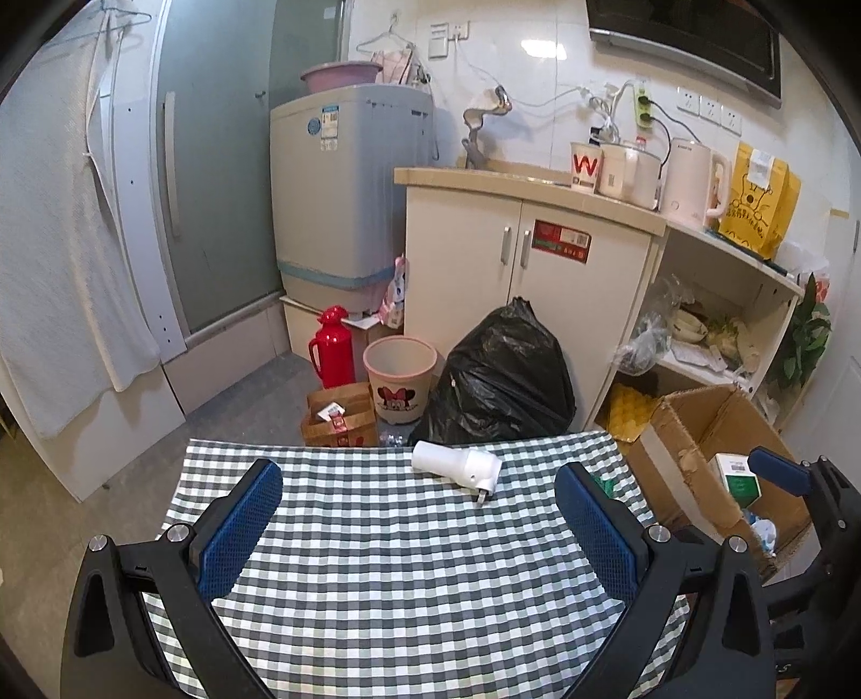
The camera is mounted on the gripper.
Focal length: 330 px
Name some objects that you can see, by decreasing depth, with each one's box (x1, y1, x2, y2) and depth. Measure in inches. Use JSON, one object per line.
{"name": "red thermos flask", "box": [308, 306, 356, 389], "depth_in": 40.7}
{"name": "gray washing machine", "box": [270, 84, 434, 313], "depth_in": 35.9}
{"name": "black garbage bag", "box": [409, 297, 576, 445], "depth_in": 32.8}
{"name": "cardboard box", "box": [301, 382, 379, 447], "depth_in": 31.8}
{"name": "white paper cup", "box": [570, 142, 603, 192], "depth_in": 23.8}
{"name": "white handheld device", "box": [412, 441, 502, 505], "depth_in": 13.1}

